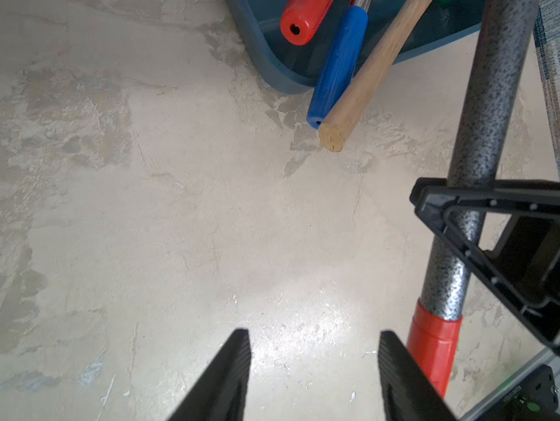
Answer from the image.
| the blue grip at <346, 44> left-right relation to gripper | right |
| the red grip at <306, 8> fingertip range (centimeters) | 19.8 |
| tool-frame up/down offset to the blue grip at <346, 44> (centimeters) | up by 7.7 |
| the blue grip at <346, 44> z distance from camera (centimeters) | 25.5 |
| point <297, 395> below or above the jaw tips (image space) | below |
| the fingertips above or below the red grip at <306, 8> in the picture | below |
